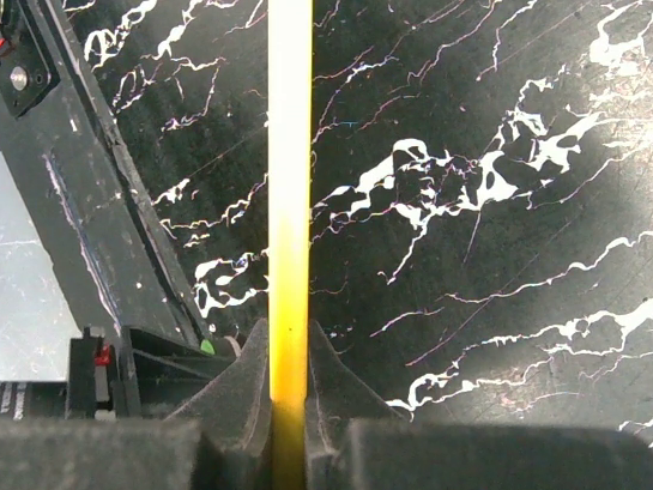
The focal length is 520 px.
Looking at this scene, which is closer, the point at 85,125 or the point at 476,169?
the point at 476,169

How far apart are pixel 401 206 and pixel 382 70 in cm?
8.2

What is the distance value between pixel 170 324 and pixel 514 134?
0.300 metres

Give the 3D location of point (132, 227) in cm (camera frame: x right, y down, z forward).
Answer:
(-16.3, -1.5, 42.7)

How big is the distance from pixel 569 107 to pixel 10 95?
45.8 centimetres

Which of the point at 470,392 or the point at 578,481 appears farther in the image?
the point at 470,392

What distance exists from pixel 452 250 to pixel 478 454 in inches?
11.39

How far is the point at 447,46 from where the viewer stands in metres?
0.297

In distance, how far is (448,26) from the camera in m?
0.295

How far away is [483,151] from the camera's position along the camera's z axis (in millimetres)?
298

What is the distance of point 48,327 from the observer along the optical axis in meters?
0.500

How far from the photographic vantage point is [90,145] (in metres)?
0.432

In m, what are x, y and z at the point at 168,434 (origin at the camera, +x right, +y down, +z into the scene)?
(-0.011, 0.013, 0.033)

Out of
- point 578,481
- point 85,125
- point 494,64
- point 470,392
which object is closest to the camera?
point 578,481

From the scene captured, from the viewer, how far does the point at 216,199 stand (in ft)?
1.258

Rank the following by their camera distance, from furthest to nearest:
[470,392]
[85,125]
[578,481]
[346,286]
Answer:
[85,125] → [346,286] → [470,392] → [578,481]

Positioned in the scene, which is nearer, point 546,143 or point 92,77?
point 546,143

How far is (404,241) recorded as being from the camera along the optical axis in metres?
0.327

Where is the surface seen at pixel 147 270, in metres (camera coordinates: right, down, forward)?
(-0.151, 0.021, 0.429)

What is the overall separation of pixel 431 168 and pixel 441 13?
3.34 inches

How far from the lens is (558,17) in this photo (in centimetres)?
27.1

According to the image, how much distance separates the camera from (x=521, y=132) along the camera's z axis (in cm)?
28.8

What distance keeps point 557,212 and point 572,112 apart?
0.172 ft
